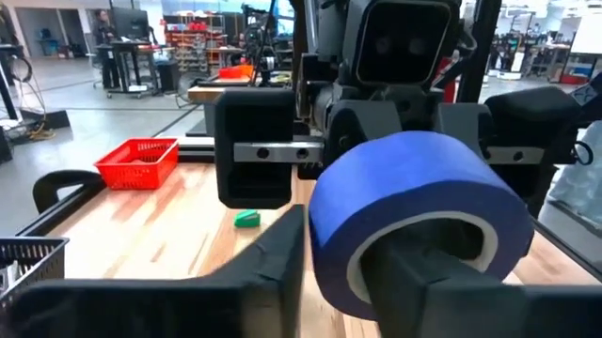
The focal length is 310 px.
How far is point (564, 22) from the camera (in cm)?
397.7
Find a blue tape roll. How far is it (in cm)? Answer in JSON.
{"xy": [410, 177], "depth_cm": 7.6}
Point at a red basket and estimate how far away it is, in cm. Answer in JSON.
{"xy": [126, 175], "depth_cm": 55.2}
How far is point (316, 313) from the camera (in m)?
0.320
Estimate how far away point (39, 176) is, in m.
2.463
